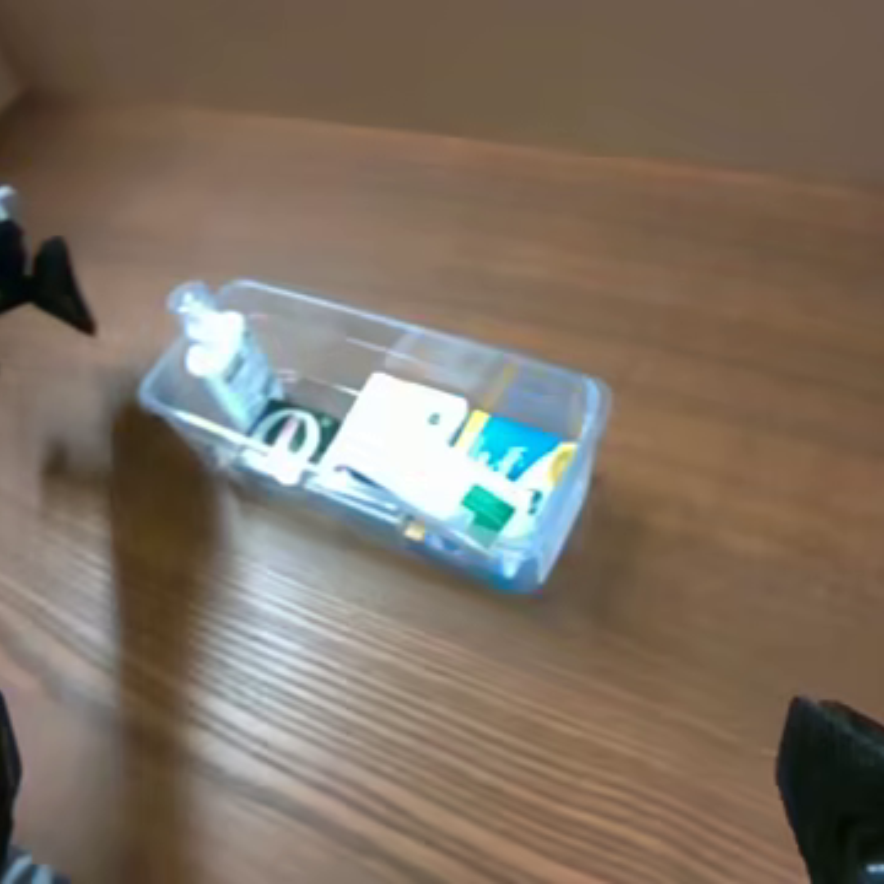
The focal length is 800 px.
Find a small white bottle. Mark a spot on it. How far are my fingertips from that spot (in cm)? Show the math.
Where the fingertips would meet: at (416, 731), depth ≈ 9.5 cm
Small white bottle: at (224, 359), depth ≈ 58.3 cm
Forward = object depth − fingertip depth = 58.3 − 9.5 = 48.8 cm
Right of the fingertips ≈ -14.1 cm
Down from the fingertips ≈ -9.3 cm
Total distance = √(forward² + right² + down²) = √(48.8² + (-14.1)² + (-9.3)²) = 51.6 cm
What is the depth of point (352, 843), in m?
0.470
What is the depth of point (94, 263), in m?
0.832
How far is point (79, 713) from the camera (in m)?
0.547
